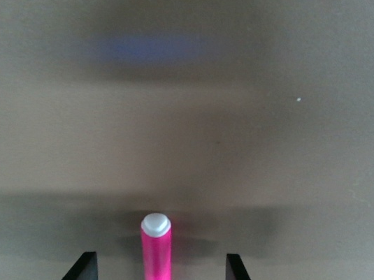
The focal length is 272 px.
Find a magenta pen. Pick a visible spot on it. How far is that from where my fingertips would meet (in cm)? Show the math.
Where the fingertips would meet: at (163, 263), depth ≈ 16.4 cm
Magenta pen: at (156, 277), depth ≈ 15.5 cm
Forward = object depth - fingertip depth = 15.5 - 16.4 = -0.9 cm
Right of the fingertips ≈ -0.3 cm
Down from the fingertips ≈ 0.4 cm
Distance = √(forward² + right² + down²) = √((-0.9)² + (-0.3)² + 0.4²) = 1.0 cm
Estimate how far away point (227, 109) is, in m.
0.119
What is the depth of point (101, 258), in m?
0.167
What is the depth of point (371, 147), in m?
0.127
